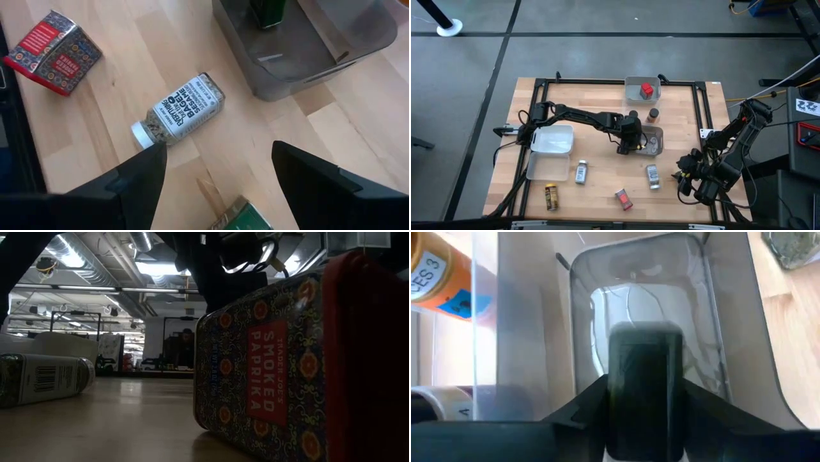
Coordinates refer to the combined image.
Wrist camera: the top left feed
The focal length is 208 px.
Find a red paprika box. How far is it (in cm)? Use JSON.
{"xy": [51, 41], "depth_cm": 23.0}
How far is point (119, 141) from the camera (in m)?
0.266
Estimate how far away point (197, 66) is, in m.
0.288
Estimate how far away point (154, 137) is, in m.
0.224
